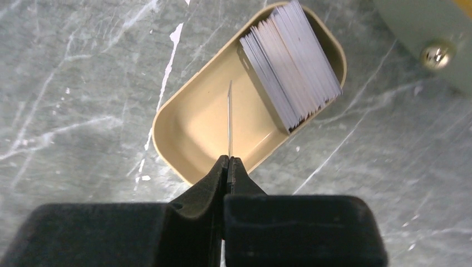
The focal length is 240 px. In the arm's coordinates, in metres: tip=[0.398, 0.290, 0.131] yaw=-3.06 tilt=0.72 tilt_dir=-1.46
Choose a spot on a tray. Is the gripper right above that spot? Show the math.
Tray: pixel (191, 119)
Where the gripper would land: (238, 132)
Error right in the image ≈ -0.053 m
Error up in the image ≈ 0.014 m
Image right, in the arm's axes = (cos(yaw), sin(yaw)) = (cos(-3.06), sin(-3.06)) = (-0.997, -0.082)
Image up, in the arm's axes = (-sin(yaw), cos(yaw)) = (0.082, -0.997)
Move = error right × image right + error up × image up = -0.053 × (-0.997, -0.082) + 0.014 × (0.082, -0.997) = (0.054, -0.010) m
New position = tip + move = (0.398, 0.290) + (0.054, -0.010) = (0.452, 0.280) m
Length of the move = √(0.054² + (-0.010)²) = 0.055 m
Lined up (within 0.02 m)? 0.055 ≥ 0.02, so no
